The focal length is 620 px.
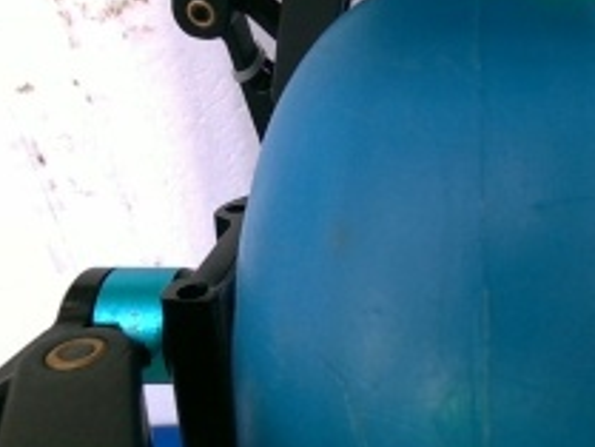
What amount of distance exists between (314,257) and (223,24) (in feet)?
0.213

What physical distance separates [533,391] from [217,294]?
0.043 m

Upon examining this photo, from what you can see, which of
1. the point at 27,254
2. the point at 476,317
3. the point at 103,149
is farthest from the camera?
the point at 27,254

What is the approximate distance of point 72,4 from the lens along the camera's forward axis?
0.269 m

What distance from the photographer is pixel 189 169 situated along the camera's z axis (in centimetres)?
28.8

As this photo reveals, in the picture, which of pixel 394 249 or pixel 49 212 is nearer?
pixel 394 249

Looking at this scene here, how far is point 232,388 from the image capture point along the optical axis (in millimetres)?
85

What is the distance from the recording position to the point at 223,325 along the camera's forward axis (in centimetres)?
8.4

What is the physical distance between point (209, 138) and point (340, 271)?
0.222m

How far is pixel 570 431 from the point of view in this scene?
0.057 meters

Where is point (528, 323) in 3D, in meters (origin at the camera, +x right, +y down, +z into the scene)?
(0.023, 0.010, 0.059)

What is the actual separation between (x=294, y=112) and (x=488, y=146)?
0.025 metres

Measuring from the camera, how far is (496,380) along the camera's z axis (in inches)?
2.31

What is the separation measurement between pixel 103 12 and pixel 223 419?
0.736ft

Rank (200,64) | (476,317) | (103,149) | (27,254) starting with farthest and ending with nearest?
1. (27,254)
2. (103,149)
3. (200,64)
4. (476,317)

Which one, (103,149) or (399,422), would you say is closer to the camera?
(399,422)

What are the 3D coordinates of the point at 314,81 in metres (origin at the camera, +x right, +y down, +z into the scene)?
(0.002, -0.017, 0.076)

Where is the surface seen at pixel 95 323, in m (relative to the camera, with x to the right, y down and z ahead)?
(-0.027, 0.013, 0.089)

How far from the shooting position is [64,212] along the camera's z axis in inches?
12.19

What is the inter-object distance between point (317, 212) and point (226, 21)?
61 millimetres

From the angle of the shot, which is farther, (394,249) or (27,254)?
(27,254)

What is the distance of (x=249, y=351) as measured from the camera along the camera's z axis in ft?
0.242

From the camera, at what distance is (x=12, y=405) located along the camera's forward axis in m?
0.069
